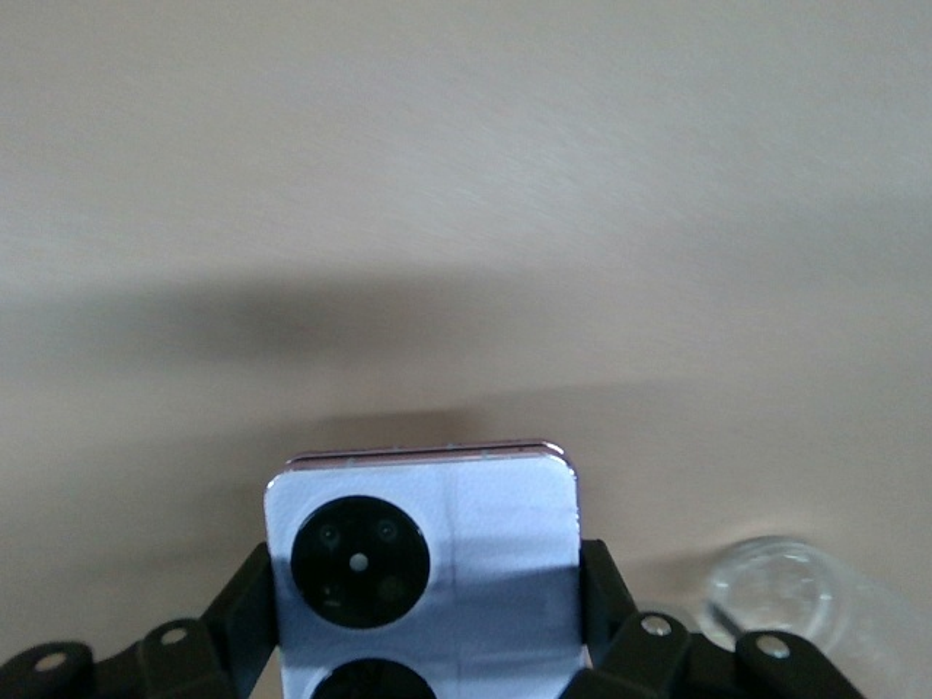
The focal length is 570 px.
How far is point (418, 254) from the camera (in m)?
0.19
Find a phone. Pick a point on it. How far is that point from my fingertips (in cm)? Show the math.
Where the fingertips would meet: at (432, 557), depth ≈ 16.4 cm
Phone: at (424, 570), depth ≈ 12.9 cm
Forward = object depth - fingertip depth = 12.9 - 16.4 = -3.5 cm
Right of the fingertips ≈ 0.1 cm
Down from the fingertips ≈ -1.0 cm
Straight-line distance = √(forward² + right² + down²) = √((-3.5)² + 0.1² + (-1.0)²) = 3.6 cm
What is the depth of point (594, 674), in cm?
8.8
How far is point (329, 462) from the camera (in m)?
0.13
